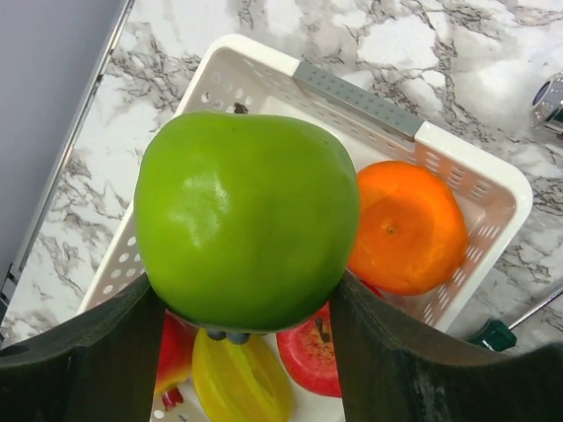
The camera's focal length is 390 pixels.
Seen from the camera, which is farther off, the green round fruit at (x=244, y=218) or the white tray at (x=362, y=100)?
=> The white tray
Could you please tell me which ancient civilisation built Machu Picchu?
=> The Inca
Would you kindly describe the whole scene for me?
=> A gripper with dark fingers is holding a shiny green, rounded item above a white plastic basket with small holes in its sides. Inside the basket are orange, red and yellow items that look like toy or real produce. The basket sits on a white and grey marble-patterned surface, with a screwdriver-like tool and a metallic object partly visible on the right.
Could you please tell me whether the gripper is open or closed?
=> The gripper is partly open, with its fingers closed around an object.
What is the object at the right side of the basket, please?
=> It is a round orange item that looks like a toy pumpkin or an orange fruit.
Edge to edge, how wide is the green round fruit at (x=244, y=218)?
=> Approximately 2.5 inches
